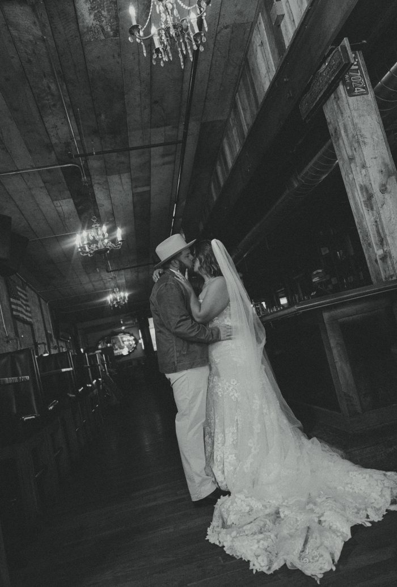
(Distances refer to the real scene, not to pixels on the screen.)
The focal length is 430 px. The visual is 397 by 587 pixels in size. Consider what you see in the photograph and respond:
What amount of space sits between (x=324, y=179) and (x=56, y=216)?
3932 mm

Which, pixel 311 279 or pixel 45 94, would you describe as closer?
pixel 45 94

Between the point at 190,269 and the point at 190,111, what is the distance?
231 cm

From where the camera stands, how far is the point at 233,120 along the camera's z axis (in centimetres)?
484

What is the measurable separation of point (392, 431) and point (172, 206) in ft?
17.3

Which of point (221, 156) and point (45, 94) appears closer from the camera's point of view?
point (45, 94)

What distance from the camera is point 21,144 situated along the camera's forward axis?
4.53 m

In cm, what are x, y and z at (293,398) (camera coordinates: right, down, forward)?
(78, 86, 353)

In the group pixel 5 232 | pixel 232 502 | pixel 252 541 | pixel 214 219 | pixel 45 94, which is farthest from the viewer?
pixel 214 219

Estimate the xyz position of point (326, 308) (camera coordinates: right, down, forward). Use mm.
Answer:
(789, 94, 2652)

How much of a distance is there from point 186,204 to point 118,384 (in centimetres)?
858

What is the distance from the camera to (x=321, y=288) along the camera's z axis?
6.97m

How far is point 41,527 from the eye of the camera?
2947 millimetres

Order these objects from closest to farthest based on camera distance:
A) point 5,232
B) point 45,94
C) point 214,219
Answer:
point 45,94
point 5,232
point 214,219

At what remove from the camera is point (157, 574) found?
6.38 ft

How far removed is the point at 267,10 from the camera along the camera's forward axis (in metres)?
3.40

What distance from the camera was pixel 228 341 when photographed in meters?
2.80

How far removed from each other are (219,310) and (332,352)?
2.47 ft

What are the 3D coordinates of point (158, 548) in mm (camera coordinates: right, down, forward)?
(-205, 1304, 2211)

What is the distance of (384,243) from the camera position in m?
2.73

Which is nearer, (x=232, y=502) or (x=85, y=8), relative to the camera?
(x=232, y=502)

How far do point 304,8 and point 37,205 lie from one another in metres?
4.35

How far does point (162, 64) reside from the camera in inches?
107
